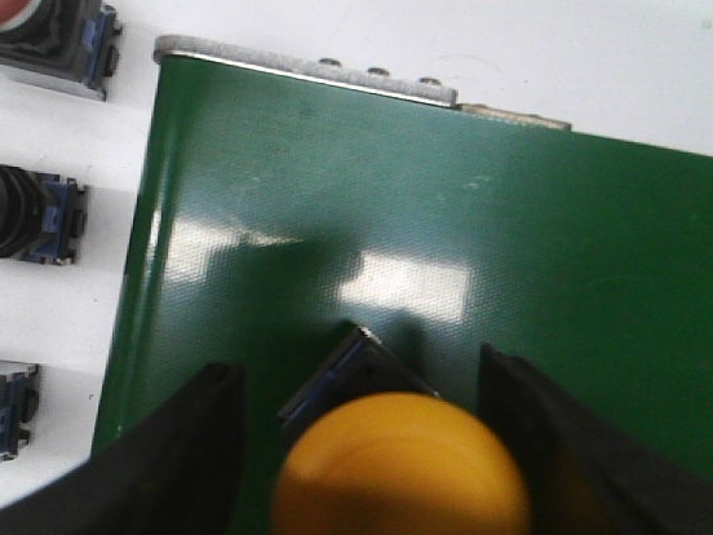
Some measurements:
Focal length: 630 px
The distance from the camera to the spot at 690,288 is 0.172 m.
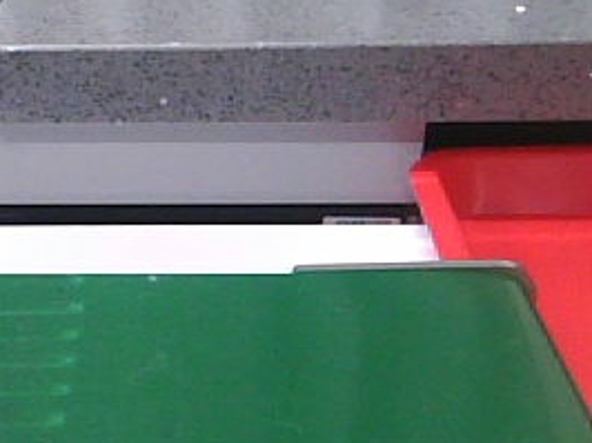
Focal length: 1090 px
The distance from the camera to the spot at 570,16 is 0.550 m.
